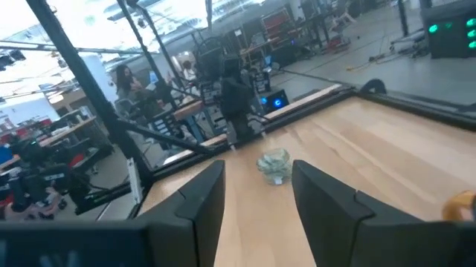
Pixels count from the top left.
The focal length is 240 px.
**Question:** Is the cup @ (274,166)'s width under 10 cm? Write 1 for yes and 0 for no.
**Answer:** 1

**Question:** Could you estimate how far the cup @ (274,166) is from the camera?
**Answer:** Estimated at 47.4 cm.

